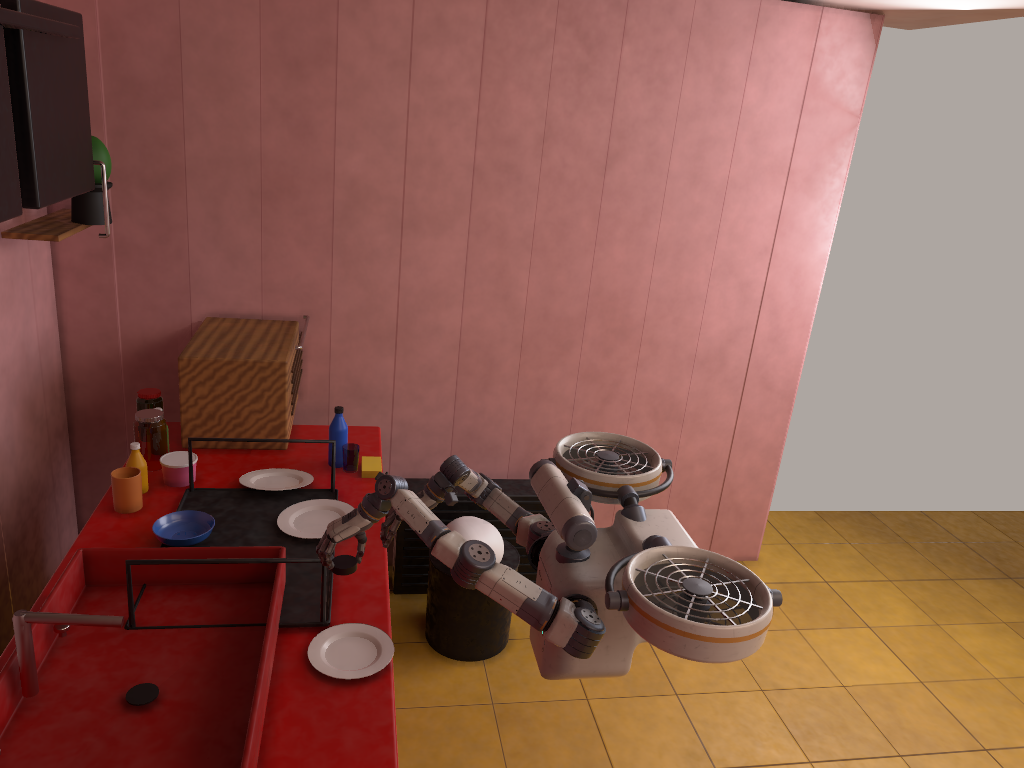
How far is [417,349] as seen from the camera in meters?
3.676

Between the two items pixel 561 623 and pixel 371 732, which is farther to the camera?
pixel 371 732

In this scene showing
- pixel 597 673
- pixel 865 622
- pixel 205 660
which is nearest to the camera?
pixel 597 673

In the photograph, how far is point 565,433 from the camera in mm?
3966

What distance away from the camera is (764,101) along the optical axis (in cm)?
356.4

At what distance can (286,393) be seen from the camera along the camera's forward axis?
3051 mm

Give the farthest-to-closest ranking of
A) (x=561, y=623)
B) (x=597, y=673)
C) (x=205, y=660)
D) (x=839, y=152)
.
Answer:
(x=839, y=152)
(x=205, y=660)
(x=597, y=673)
(x=561, y=623)

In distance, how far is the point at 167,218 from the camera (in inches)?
129.34

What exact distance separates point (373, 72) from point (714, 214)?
66.06 inches

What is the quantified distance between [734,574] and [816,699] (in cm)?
222.7

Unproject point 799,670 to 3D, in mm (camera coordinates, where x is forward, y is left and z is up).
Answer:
(3578, -1317, -1313)

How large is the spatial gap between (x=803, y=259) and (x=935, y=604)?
2.024 metres

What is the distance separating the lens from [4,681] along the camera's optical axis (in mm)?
1669

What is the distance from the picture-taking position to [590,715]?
10.423ft

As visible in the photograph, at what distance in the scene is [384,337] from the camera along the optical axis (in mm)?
3628

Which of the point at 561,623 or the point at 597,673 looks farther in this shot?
the point at 597,673

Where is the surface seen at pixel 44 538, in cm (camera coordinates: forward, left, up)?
(328.4, 196.6, -65.0)

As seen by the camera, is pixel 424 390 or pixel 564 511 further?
pixel 424 390

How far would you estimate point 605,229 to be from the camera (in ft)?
11.935

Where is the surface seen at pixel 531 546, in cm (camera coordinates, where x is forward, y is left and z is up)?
(192.7, -4.8, -40.1)

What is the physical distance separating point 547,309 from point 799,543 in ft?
7.441

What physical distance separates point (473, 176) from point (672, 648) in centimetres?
250.7

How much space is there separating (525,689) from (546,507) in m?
1.855
